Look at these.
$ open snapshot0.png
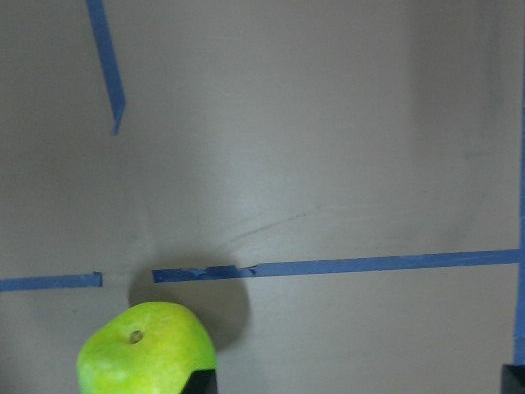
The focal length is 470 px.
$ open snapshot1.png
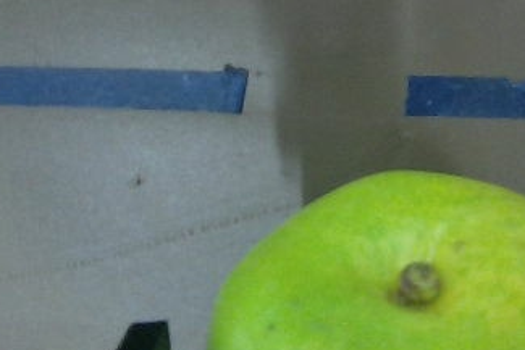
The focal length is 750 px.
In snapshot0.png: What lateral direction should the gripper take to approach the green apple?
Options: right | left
left
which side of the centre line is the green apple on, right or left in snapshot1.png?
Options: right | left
right
